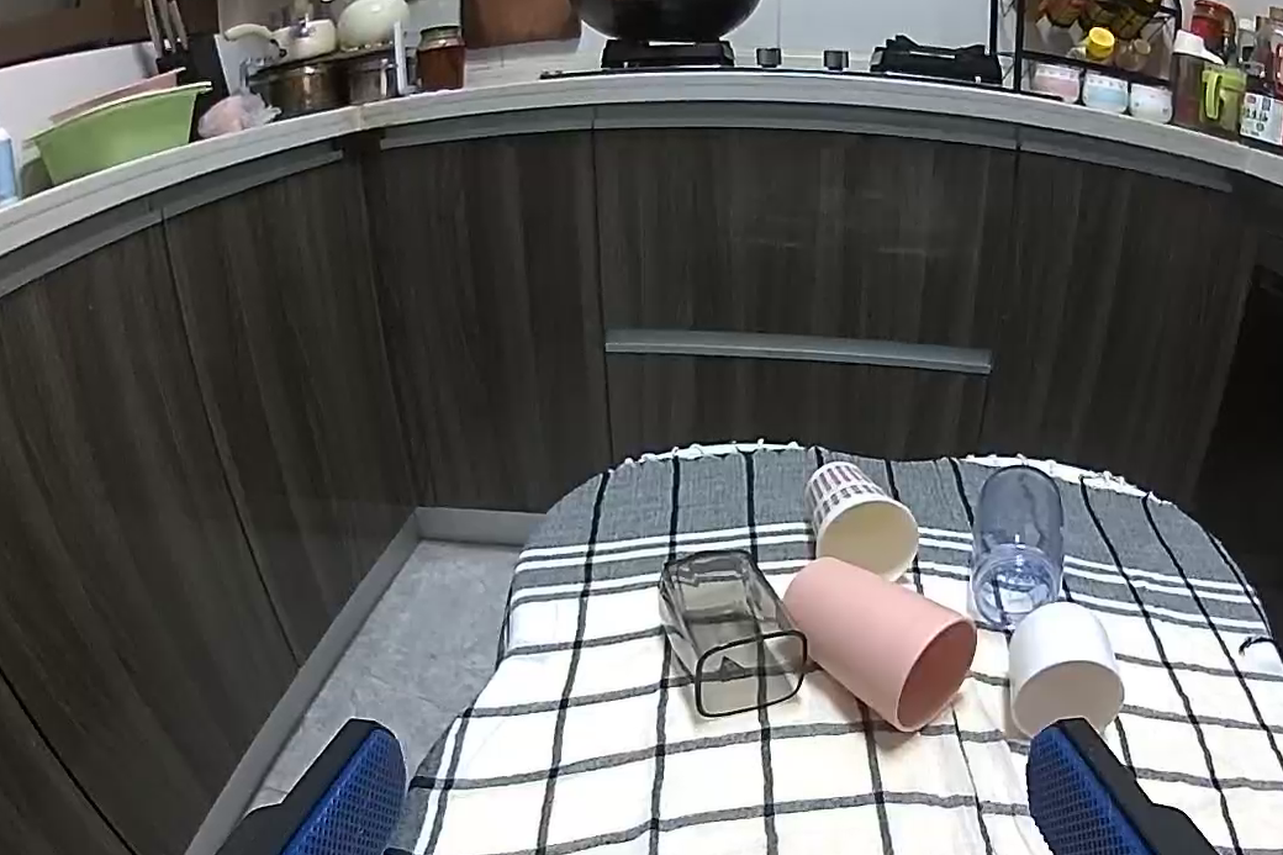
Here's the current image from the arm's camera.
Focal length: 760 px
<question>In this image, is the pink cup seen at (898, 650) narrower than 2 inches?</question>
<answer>nope</answer>
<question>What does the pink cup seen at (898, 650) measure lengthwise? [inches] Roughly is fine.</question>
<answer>approx. 5 inches</answer>
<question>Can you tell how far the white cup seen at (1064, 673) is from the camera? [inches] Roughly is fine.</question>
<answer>approx. 15 inches</answer>
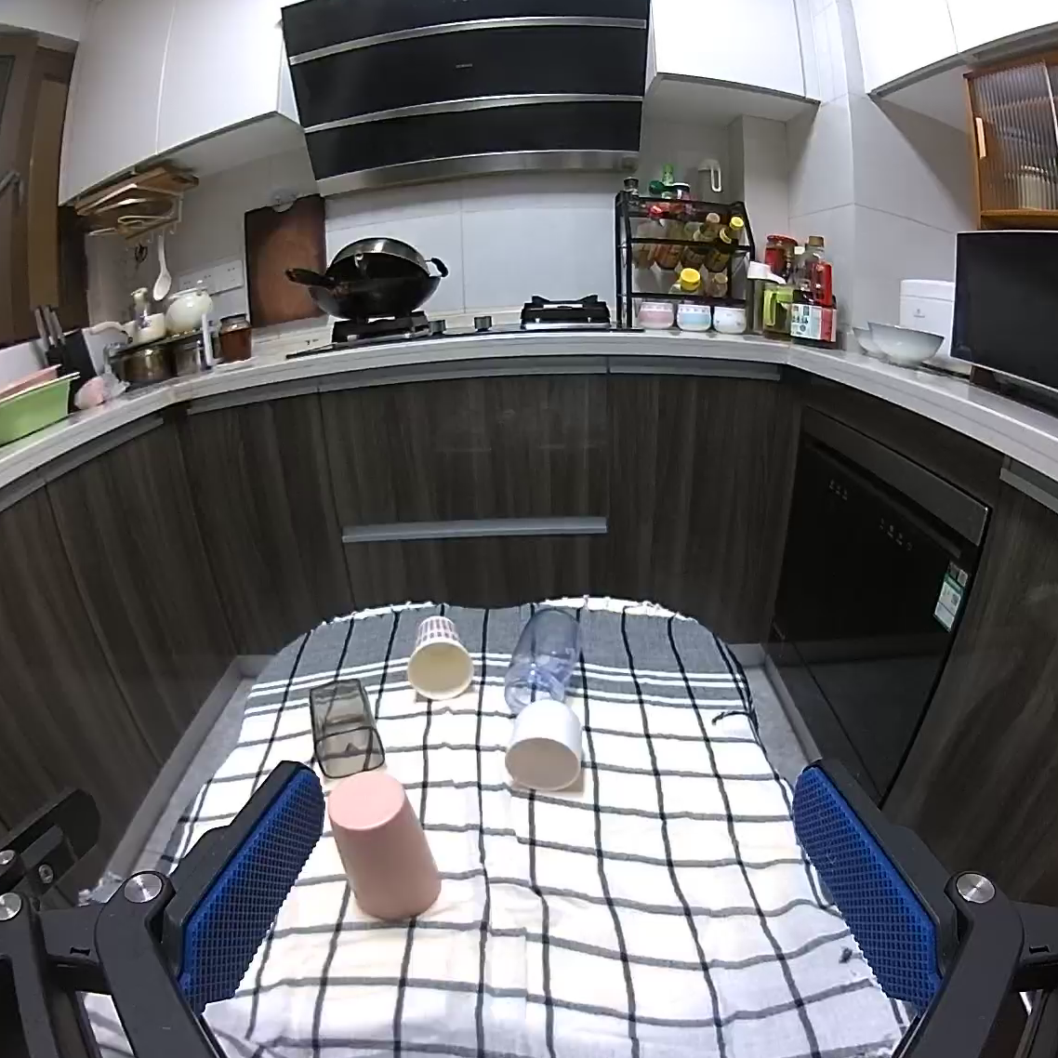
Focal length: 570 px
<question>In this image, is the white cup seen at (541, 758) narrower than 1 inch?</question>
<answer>nope</answer>
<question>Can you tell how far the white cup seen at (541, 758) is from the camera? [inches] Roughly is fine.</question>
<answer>approx. 19 inches</answer>
